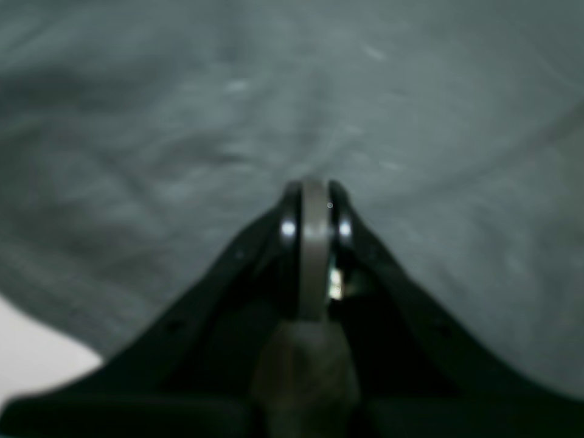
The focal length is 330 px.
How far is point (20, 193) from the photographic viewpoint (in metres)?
0.132

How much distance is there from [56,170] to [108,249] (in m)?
0.035

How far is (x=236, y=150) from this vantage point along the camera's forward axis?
0.414ft

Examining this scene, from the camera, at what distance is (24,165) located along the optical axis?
5.07 inches

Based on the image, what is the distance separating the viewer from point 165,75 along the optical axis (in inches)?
4.70

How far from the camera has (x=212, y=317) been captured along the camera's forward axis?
0.067 meters

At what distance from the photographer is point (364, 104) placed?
12.1cm

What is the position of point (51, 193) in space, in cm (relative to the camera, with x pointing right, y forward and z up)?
(-9.3, 13.1, 1.0)

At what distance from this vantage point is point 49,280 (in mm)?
142

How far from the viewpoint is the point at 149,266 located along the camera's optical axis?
0.139 m

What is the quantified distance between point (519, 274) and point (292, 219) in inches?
4.28

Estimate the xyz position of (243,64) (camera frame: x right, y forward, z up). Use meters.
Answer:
(-0.017, 0.118, 0.055)

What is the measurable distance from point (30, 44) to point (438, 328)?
0.506ft

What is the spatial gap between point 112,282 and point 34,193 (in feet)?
0.147

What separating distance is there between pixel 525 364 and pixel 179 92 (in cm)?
19.0

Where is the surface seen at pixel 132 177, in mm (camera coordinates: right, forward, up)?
(-61, 129, 16)

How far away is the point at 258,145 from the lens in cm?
12.6

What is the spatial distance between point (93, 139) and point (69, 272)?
0.057 metres
